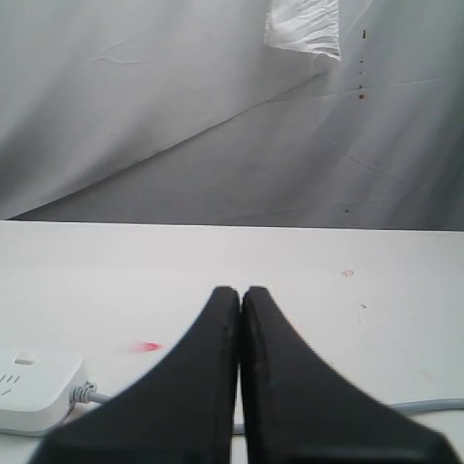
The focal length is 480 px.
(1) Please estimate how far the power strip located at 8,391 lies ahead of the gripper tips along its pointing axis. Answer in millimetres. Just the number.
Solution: 209
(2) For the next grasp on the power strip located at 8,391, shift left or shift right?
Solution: left
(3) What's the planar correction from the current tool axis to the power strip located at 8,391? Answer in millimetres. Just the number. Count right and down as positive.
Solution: [-178, 194]
